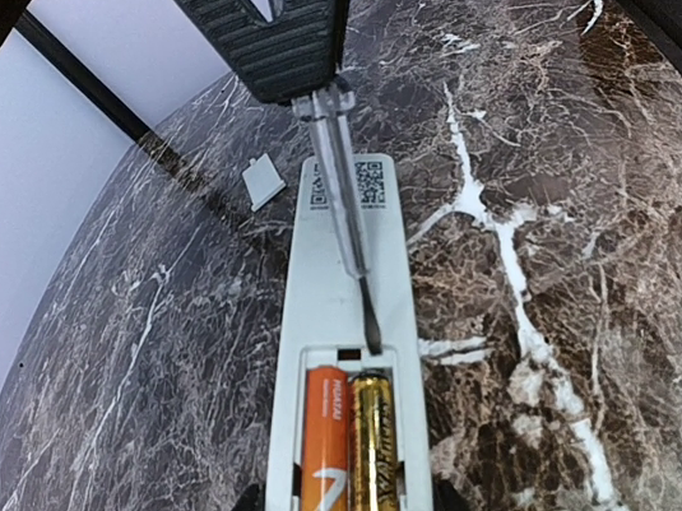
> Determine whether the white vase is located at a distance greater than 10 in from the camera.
I don't see any white vase in this image.
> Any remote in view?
yep
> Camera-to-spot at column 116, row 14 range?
The camera is 23.3 in from the spot at column 116, row 14.
